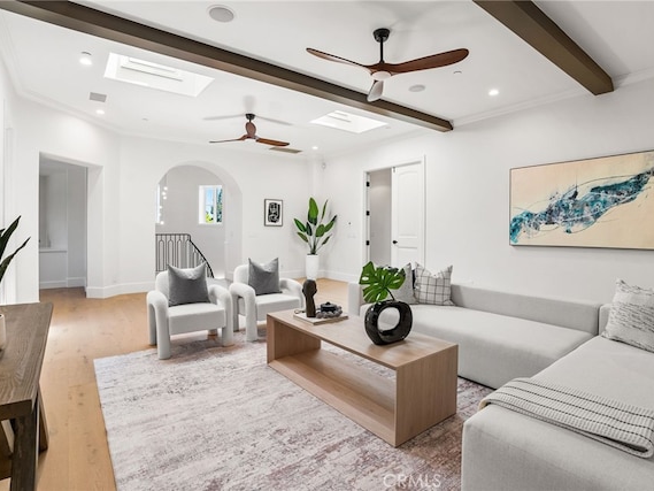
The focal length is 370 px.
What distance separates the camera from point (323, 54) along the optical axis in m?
2.84

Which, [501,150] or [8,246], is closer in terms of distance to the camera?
[8,246]

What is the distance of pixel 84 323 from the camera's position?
4.53m

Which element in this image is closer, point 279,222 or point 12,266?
point 12,266

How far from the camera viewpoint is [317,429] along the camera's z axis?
7.28 ft

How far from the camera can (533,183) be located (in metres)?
4.72

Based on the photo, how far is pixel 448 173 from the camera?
5.75 m

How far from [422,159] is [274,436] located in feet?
16.8

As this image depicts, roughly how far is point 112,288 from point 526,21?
21.5 feet

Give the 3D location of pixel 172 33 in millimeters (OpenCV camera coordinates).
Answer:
(-1288, -1769, 3086)

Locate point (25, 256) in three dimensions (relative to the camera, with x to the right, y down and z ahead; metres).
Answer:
(-3.87, 0.15, 4.73)

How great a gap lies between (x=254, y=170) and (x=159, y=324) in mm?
5172

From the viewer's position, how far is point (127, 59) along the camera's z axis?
4.20 m

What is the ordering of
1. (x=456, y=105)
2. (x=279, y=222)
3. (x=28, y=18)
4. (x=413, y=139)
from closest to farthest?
(x=28, y=18), (x=456, y=105), (x=413, y=139), (x=279, y=222)

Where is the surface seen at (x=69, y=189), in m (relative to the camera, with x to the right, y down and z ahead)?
(-4.96, -1.09, 7.10)

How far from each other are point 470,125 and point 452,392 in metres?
4.28

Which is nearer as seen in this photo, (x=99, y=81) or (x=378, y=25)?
(x=378, y=25)

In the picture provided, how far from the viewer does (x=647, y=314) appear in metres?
2.40

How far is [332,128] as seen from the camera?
619 centimetres

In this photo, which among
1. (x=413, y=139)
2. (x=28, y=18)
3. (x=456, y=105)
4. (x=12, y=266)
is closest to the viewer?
(x=28, y=18)

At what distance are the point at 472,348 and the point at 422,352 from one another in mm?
767

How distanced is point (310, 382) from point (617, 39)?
3.86 meters

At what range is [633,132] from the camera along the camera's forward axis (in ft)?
12.9
